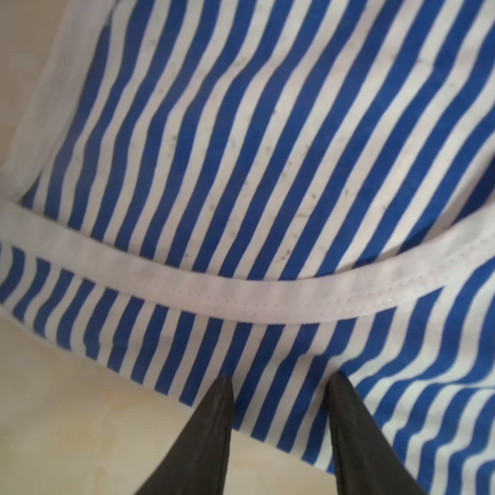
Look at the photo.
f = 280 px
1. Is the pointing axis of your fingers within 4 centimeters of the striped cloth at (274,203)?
no
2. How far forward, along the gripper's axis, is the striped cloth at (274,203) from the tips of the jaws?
about 1.7 centimeters
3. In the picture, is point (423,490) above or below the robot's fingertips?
below
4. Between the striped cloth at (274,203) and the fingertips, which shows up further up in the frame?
the striped cloth at (274,203)
